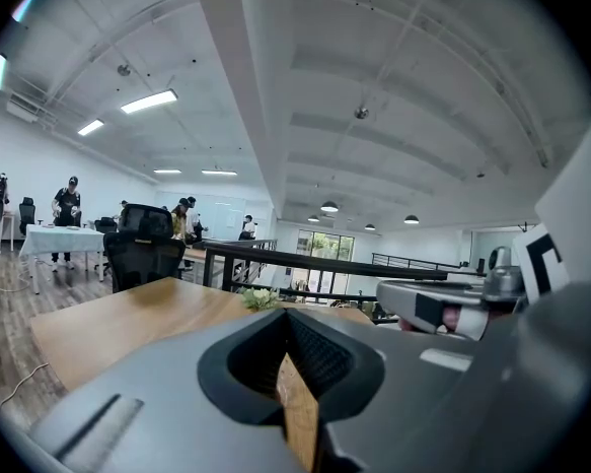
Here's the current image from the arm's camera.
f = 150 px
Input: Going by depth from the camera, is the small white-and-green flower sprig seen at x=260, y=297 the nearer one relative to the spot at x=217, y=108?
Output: yes
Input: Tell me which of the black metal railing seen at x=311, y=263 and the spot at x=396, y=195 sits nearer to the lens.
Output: the black metal railing seen at x=311, y=263
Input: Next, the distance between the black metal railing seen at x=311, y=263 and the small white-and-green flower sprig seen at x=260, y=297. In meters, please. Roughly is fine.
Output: approx. 0.4 meters
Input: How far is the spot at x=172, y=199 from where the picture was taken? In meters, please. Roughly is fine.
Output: approx. 4.8 meters
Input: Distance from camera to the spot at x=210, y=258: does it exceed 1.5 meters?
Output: no
